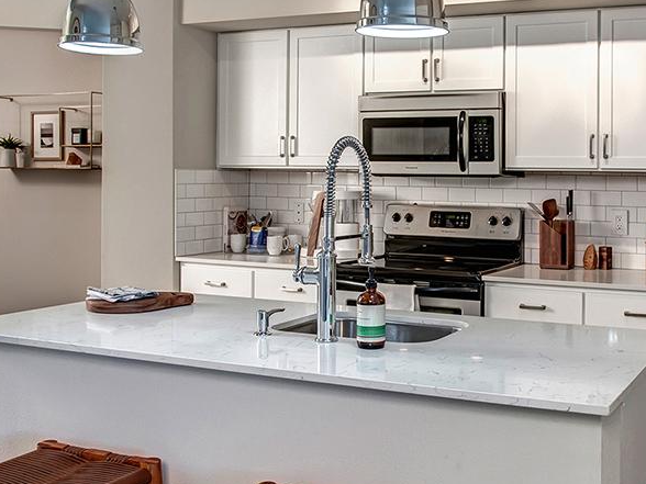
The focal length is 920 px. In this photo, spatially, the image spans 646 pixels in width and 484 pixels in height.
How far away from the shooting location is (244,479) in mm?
2388

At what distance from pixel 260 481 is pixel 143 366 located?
470 millimetres

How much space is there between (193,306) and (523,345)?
122 cm

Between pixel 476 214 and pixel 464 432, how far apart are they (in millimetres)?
2768

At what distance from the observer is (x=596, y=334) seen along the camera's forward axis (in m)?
2.58

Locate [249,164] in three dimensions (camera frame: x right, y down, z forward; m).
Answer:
(-0.39, -0.43, 5.21)

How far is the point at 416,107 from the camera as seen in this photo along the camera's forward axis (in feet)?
14.9

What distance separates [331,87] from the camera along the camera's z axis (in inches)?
192

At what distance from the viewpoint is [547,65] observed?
4.23 meters

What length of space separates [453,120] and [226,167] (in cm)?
146

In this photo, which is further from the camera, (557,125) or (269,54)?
(269,54)

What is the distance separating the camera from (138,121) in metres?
5.10

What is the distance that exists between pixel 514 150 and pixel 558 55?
1.59 feet

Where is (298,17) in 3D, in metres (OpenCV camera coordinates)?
(-0.11, -1.13, 4.75)

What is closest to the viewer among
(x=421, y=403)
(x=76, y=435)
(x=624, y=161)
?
(x=421, y=403)

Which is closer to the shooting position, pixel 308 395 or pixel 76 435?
pixel 308 395

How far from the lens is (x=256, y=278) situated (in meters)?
4.90

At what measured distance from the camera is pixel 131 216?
17.0 feet

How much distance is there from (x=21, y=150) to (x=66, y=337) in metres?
4.29

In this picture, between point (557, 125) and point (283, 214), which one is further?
point (283, 214)

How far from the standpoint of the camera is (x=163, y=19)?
503 cm

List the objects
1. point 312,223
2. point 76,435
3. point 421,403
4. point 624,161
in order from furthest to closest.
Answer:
point 312,223 → point 624,161 → point 76,435 → point 421,403

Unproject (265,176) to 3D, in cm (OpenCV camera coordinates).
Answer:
(-33, -39, 555)
